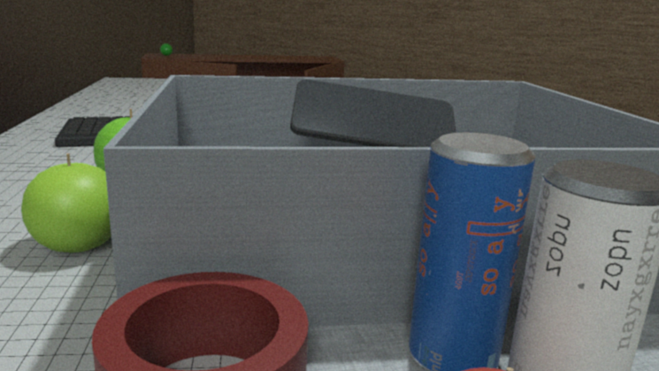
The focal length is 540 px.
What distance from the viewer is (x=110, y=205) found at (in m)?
0.31

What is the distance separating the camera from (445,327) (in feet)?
0.98

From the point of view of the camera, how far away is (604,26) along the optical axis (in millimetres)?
2461

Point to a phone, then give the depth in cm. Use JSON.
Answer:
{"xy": [368, 116], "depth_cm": 49.5}

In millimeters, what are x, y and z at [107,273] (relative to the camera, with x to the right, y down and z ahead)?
(-170, 67, 407)

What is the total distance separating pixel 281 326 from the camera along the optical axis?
0.883ft

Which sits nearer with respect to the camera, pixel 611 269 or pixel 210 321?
pixel 611 269

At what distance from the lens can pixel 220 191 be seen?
0.32 metres

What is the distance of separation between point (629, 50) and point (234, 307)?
8.574ft

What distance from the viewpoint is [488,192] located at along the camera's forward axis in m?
0.27

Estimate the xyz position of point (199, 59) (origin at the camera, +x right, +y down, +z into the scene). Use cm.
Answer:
(-56.2, -54.2, 231.6)

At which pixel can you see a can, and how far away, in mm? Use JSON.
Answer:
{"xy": [469, 250], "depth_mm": 281}

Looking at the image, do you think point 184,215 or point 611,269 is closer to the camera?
point 611,269

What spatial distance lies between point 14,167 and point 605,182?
25.08 inches

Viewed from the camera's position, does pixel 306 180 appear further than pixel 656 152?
No

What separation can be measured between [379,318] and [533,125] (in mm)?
349

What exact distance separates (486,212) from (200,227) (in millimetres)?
163

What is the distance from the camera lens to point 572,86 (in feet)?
8.50

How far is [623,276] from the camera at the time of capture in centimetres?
23.0
